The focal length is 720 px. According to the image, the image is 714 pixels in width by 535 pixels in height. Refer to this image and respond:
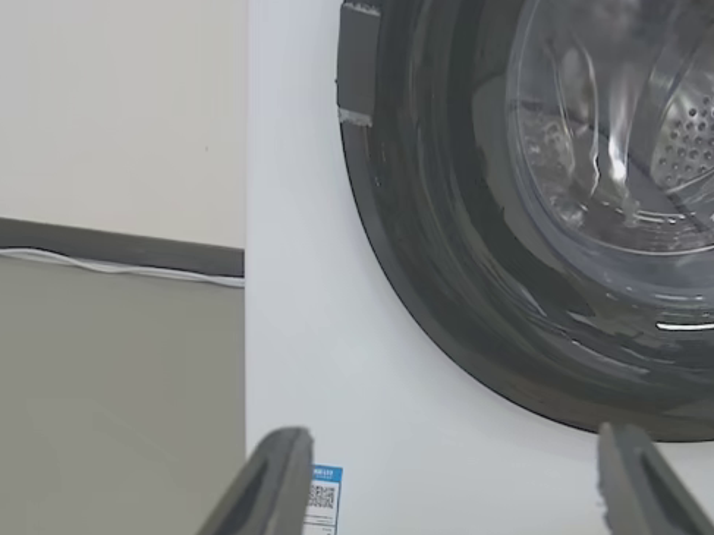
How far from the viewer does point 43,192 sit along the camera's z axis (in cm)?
114.3

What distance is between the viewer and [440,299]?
1.677 ft

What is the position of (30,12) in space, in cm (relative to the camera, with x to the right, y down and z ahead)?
(-40.9, -31.6, 103.5)

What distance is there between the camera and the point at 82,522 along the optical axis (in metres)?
0.695

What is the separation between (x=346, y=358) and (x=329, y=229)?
0.104 metres

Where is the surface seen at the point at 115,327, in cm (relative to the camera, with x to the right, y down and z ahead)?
(-31.9, 8.4, 100.6)

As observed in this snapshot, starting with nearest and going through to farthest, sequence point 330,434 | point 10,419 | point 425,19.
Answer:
point 425,19 < point 330,434 < point 10,419

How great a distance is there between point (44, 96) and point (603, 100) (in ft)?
2.717

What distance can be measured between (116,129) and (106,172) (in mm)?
67

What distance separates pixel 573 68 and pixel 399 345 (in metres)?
0.230

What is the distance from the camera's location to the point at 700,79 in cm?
49.1

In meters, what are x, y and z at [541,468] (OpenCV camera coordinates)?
(0.155, 0.169, 0.582)

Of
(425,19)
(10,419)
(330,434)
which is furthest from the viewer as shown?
(10,419)

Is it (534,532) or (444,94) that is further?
(534,532)

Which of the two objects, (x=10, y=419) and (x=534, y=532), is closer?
(x=534, y=532)

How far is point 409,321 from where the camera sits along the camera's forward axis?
539 mm

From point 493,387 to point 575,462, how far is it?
119 millimetres

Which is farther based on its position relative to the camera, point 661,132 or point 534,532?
point 534,532

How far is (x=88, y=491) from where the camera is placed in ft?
2.402

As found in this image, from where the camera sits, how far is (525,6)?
46.2 cm

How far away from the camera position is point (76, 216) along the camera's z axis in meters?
1.148

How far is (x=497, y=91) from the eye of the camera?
476 mm

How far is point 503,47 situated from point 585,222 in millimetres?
137
